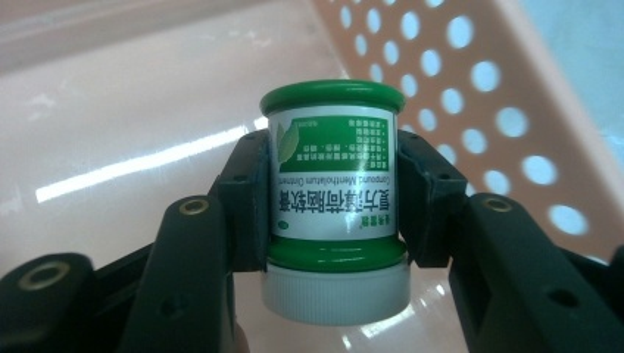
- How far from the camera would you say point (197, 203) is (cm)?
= 7.7
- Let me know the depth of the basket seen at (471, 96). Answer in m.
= 0.098
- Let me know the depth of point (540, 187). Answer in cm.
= 8.9
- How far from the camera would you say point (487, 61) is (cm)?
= 8.8
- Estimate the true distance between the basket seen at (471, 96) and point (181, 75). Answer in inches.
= 4.8
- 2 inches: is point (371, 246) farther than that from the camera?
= yep
